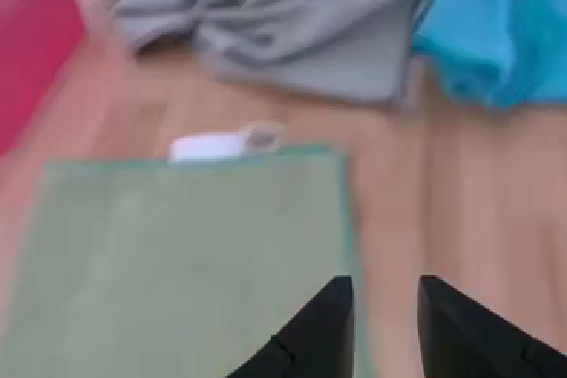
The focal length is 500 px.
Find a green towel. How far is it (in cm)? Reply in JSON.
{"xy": [181, 254], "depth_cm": 29.5}
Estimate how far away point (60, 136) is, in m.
0.360
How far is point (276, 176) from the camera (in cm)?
32.4
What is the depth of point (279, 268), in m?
0.286
